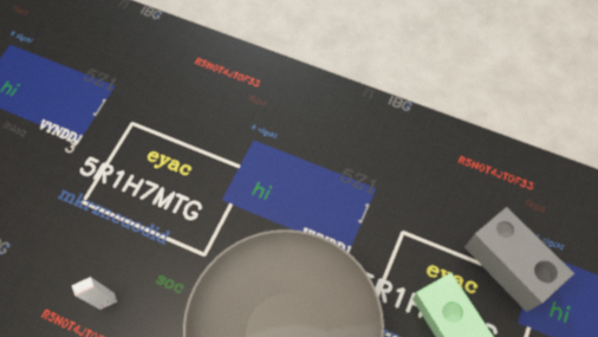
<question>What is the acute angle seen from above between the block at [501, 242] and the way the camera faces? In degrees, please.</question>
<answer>35°</answer>
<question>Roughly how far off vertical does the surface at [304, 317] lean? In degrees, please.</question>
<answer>90°</answer>
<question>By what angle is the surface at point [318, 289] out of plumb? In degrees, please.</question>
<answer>66°</answer>
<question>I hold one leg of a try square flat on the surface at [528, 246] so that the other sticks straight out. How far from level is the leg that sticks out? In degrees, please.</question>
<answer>90°</answer>
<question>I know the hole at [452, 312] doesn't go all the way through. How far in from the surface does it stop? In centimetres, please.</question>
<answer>0.6 cm</answer>
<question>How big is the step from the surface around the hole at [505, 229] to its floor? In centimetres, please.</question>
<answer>0.5 cm</answer>
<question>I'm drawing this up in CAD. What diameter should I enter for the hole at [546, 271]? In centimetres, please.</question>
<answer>1.9 cm</answer>
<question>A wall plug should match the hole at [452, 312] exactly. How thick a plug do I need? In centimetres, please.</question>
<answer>1.7 cm</answer>
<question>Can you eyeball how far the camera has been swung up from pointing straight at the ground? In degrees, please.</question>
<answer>25°</answer>
